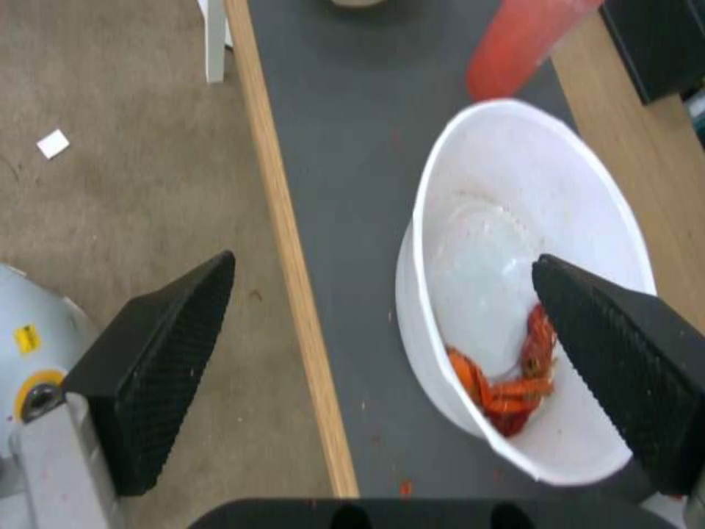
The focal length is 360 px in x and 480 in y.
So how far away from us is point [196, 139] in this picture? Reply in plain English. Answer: Looks like 113.9 centimetres.
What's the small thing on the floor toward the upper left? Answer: It's a small white scrap, probably paper.
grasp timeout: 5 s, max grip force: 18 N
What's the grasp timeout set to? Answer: 5 s
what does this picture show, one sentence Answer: A gripper's view of a white tub holding what looks like a cooked crayfish, with one black finger reaching over the tub.
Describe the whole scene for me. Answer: A white tub with a red-orange crayfish or similar shellfish in it sits on a dark grey surface with wooden edging, and a red cup-like object stands behind it. Black gripper fingers reach in from both sides. Brown floor with a small white scrap on it shows to the left.
